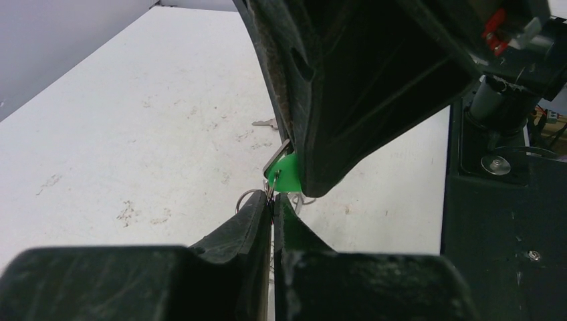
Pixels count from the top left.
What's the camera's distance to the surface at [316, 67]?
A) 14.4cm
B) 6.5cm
B
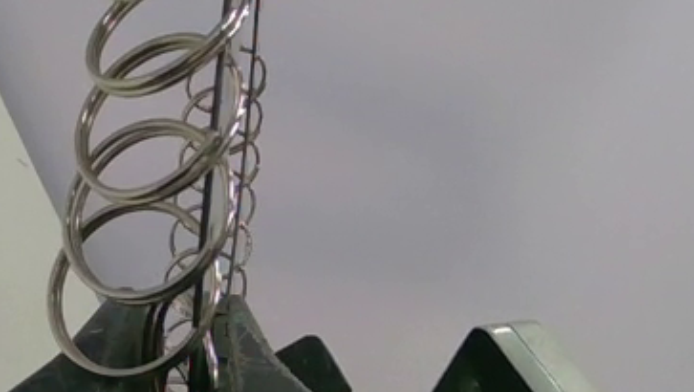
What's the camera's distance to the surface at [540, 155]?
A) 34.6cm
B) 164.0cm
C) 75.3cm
C
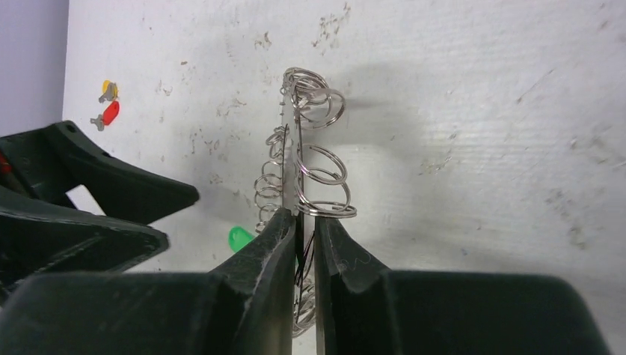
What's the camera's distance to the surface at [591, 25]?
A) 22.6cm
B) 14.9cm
B
